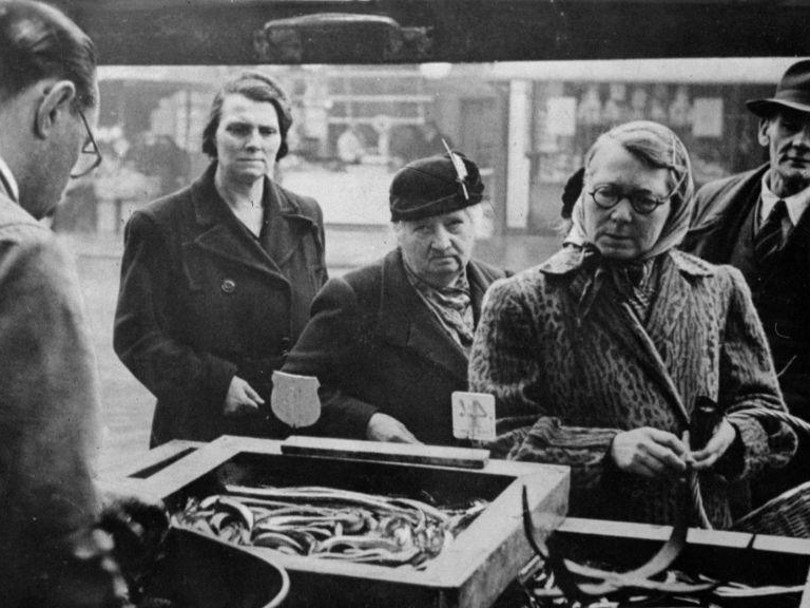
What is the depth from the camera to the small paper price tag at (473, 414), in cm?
270.7
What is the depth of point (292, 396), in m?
2.887
